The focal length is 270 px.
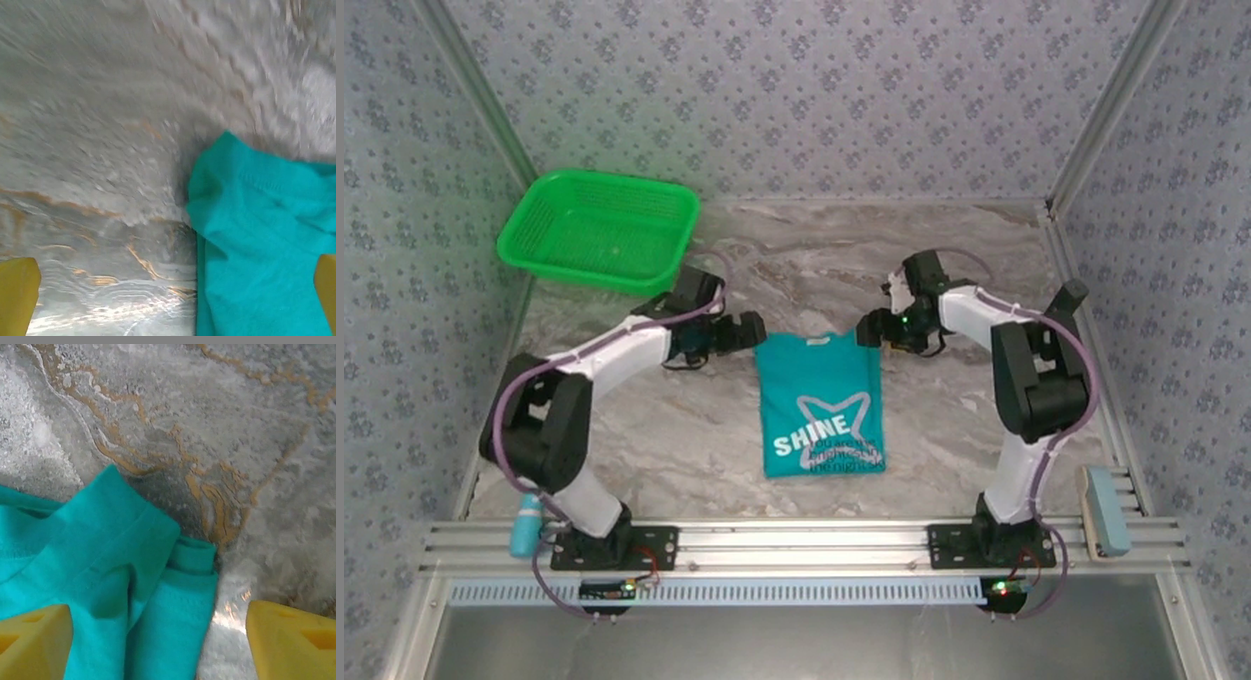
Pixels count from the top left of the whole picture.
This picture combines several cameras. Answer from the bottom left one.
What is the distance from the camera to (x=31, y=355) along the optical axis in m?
0.12

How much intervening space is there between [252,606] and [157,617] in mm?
37

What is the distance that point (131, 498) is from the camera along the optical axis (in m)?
0.09

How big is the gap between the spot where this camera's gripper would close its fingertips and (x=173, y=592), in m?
0.01

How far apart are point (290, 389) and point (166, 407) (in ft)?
0.14

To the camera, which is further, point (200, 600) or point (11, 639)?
point (200, 600)

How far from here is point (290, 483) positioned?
0.290ft

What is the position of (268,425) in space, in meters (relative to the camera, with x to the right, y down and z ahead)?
(0.032, -0.027, 0.088)

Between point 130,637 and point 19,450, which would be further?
point 19,450

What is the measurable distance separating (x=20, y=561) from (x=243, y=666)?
9.7cm

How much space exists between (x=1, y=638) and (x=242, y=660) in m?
0.09

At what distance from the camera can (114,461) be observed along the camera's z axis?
114mm

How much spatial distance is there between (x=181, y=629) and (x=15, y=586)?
0.07 metres

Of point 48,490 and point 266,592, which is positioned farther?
point 48,490

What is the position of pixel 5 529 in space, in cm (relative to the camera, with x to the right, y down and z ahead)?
(-6.7, 0.7, 10.9)

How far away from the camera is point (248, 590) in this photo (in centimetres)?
10.0

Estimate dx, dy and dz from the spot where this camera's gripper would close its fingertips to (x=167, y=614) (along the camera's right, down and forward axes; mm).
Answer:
(3, 4, 12)

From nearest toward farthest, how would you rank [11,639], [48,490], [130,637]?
[11,639] < [130,637] < [48,490]

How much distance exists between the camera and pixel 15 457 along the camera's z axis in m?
0.14

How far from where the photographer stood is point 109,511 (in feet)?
0.31

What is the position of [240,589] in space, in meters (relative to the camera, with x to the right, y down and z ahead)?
(0.027, 0.028, 0.102)

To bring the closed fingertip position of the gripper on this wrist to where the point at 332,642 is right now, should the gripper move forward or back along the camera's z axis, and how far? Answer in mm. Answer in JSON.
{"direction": "back", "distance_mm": 20}

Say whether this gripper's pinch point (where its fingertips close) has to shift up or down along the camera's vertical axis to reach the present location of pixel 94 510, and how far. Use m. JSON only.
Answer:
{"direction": "up", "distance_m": 0.036}

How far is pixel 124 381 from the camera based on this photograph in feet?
0.35

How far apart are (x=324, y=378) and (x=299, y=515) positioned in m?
0.04

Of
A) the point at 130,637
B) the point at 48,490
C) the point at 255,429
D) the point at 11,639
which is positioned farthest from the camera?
the point at 48,490

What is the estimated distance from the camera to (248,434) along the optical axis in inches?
3.57
